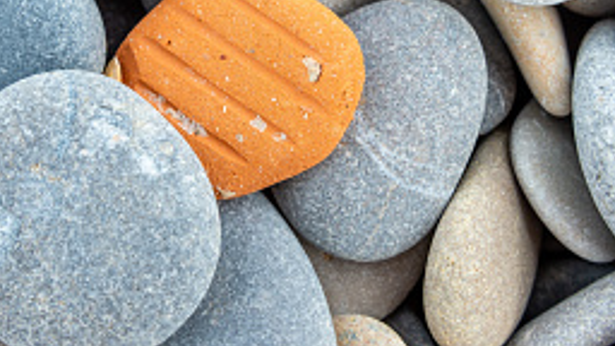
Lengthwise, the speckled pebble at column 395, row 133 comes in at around 6.1 centimeters.
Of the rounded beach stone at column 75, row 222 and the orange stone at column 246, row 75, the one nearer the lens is the rounded beach stone.
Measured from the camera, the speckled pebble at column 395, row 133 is 23.6 centimeters away.
